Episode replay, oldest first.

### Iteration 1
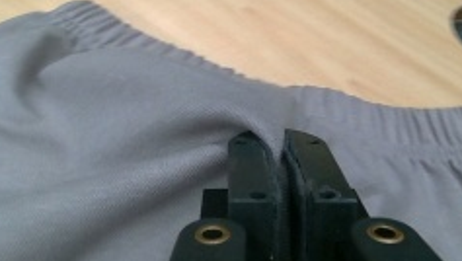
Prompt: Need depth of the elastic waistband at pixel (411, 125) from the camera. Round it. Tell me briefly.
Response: 21 centimeters from the camera.

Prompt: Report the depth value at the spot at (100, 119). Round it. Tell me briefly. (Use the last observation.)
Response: 18 centimeters from the camera.


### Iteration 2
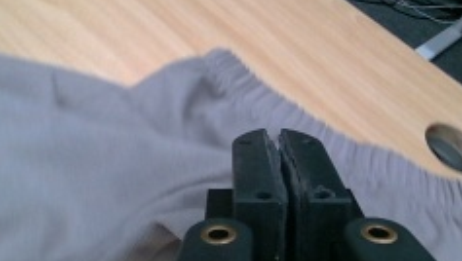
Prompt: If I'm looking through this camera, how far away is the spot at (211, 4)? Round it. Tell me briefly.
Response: Around 36 centimeters.

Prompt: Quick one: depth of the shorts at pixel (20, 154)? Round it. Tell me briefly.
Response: 22 centimeters.

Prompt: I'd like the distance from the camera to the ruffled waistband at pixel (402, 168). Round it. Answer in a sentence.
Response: It's roughly 30 centimeters from the lens.

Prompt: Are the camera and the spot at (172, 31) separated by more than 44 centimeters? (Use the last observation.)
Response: No

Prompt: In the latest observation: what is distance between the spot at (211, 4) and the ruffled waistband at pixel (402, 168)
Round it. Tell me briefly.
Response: Looks like 20 centimeters.

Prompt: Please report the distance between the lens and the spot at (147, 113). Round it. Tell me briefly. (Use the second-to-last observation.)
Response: About 17 centimeters.

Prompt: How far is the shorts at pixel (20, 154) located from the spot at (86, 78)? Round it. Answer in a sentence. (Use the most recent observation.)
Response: I'd say 7 centimeters.

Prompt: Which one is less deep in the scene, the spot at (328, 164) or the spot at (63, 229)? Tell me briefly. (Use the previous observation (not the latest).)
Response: Closer: the spot at (328, 164)

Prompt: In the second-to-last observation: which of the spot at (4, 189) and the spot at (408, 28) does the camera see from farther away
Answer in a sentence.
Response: It would be the spot at (408, 28).

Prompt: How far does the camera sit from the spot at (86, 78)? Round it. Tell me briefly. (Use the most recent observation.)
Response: Somewhere near 27 centimeters.

